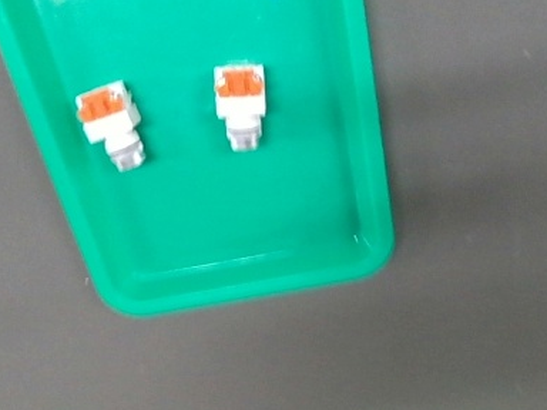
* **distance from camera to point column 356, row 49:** 40.7 centimeters.
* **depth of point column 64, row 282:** 51.2 centimeters.
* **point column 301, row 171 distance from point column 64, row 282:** 24.3 centimeters.
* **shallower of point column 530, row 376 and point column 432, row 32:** Point column 432, row 32.
